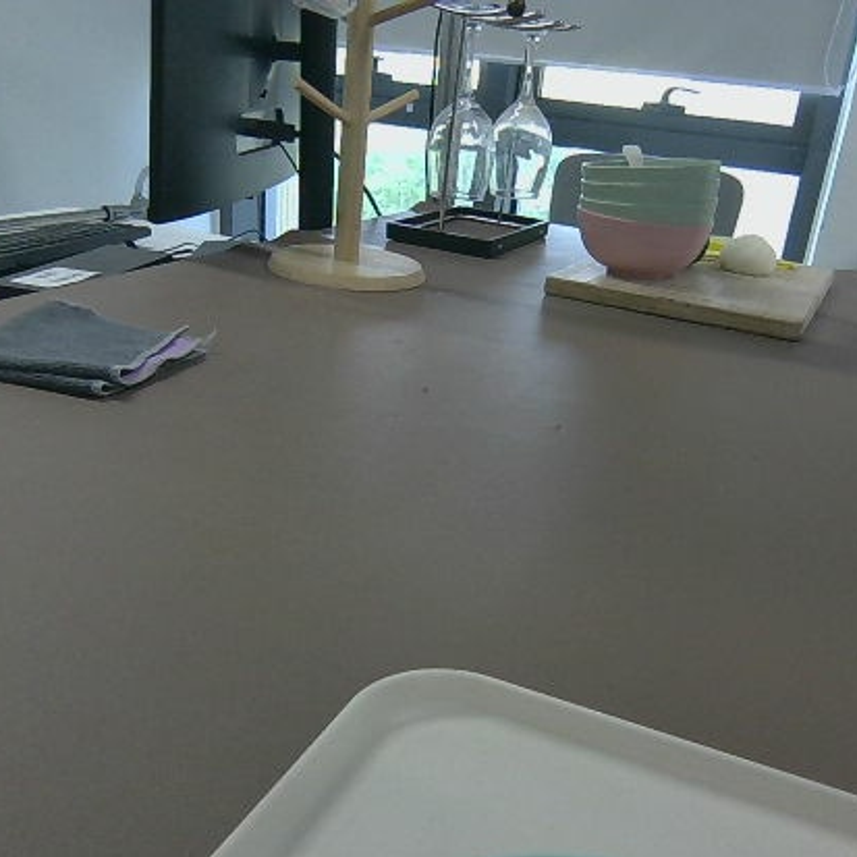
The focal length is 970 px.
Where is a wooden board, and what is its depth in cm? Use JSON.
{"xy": [777, 306], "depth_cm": 89.2}
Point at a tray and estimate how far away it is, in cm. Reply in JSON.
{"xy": [449, 768], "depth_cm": 29.1}
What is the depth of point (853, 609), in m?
0.410
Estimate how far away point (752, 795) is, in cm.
28.7
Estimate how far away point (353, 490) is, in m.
0.474
